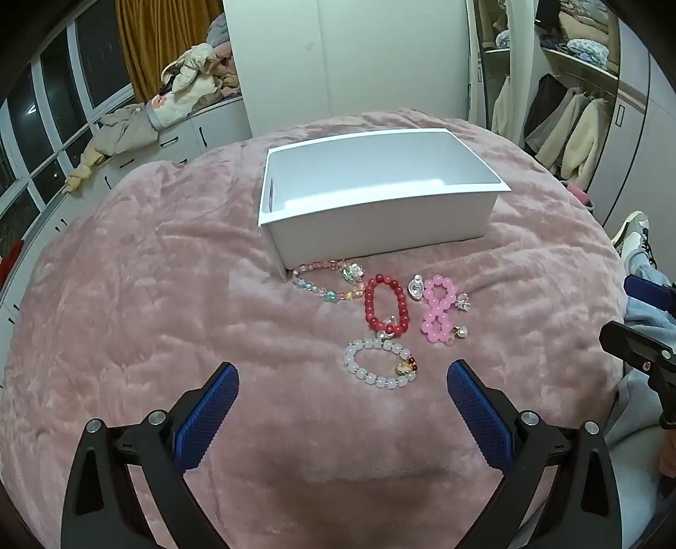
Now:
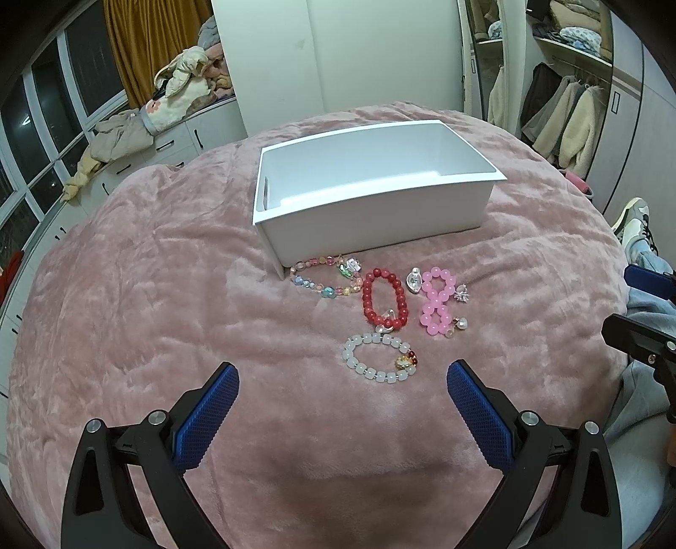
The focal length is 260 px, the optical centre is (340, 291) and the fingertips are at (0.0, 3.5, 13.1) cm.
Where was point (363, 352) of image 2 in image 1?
[364, 357]
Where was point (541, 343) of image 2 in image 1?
[540, 354]
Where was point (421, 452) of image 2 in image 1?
[419, 458]
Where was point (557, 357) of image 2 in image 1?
[555, 368]
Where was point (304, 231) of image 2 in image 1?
[309, 235]
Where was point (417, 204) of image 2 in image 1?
[422, 213]
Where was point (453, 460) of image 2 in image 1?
[450, 467]
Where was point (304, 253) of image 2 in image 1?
[308, 256]
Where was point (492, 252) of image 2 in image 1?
[494, 262]
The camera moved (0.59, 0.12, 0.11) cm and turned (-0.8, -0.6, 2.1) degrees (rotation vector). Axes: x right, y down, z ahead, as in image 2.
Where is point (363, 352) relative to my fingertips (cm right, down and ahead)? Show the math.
Same point in image 1: (364, 357)
Lens distortion: small
With the camera's turn undone = (364, 357) rotated by (0.8, 0.6, -2.1) degrees = (369, 352)
Parallax in x = 369 - 363 = 6 px, too small to triangulate
Depth by eye ~ 24.7 cm
Right of the camera ~ 2.2 cm
Down from the camera ~ 6.0 cm
From the fingertips = (right, down, depth) - fingertips = (2.2, 6.0, 24.7) - (0.0, 3.5, 13.1) = (2.2, 2.5, 11.6) cm
Would the fingertips close on that exact spot? no
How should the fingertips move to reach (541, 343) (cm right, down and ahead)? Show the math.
Same point in image 1: (540, 354)
Lens distortion: too large to triangulate
Depth by eye ~ 20.9 cm
Right of the camera ~ 21.2 cm
Down from the camera ~ 5.5 cm
From the fingertips = (right, down, depth) - fingertips = (21.2, 5.5, 20.9) - (0.0, 3.5, 13.1) = (21.2, 2.0, 7.8) cm
Would the fingertips close on that exact spot? no
